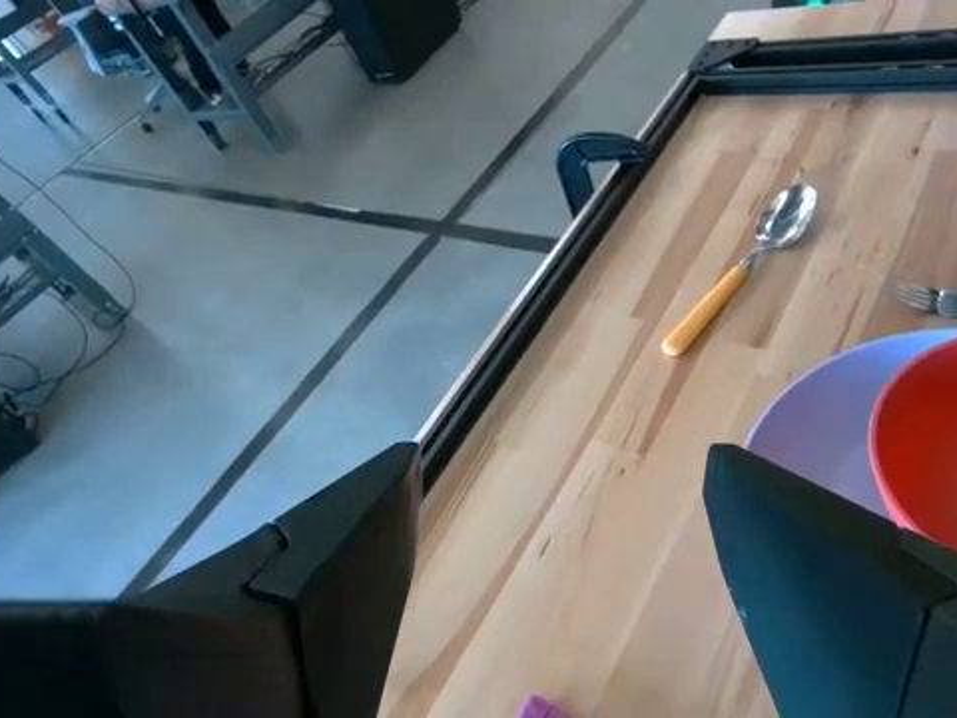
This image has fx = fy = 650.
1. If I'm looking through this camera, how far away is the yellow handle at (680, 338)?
about 49.6 cm
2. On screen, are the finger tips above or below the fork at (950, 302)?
below
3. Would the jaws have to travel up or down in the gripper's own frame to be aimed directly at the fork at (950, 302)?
down
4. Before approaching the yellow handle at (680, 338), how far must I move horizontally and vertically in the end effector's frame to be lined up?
11.2 cm to the right; 9.5 cm down
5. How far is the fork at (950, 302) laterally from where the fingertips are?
28.6 cm to the right
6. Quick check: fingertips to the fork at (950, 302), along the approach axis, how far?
about 33.4 cm
